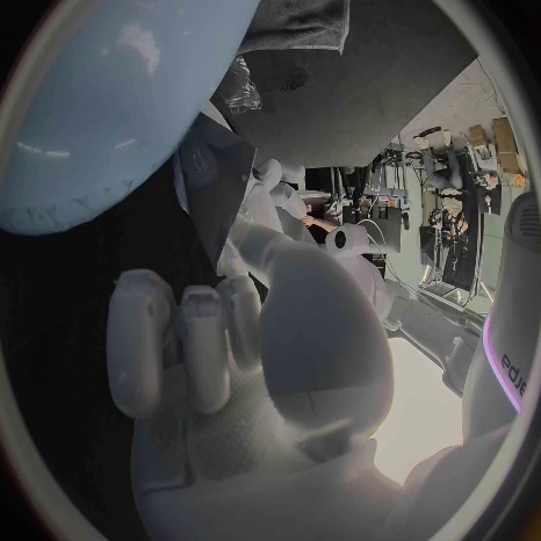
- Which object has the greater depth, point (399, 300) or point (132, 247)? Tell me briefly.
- point (132, 247)
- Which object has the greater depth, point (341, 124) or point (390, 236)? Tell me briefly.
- point (390, 236)
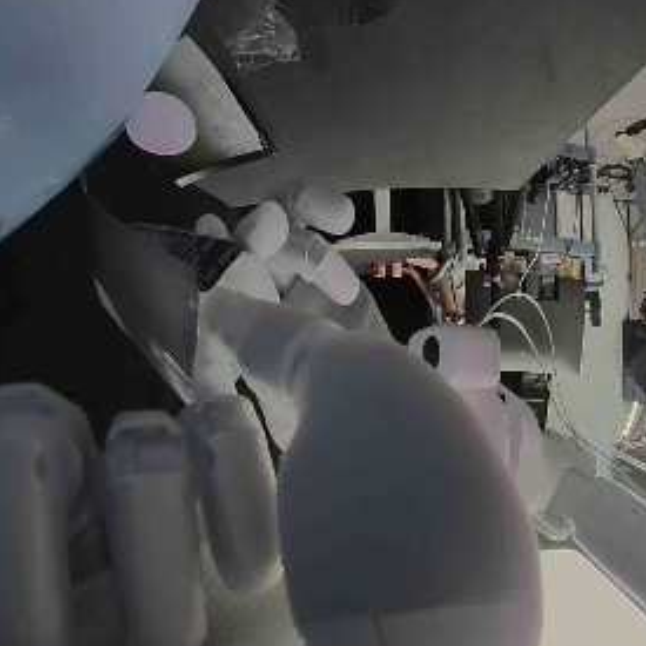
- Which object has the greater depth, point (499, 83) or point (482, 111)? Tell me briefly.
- point (482, 111)
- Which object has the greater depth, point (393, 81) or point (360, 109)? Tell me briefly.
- point (360, 109)
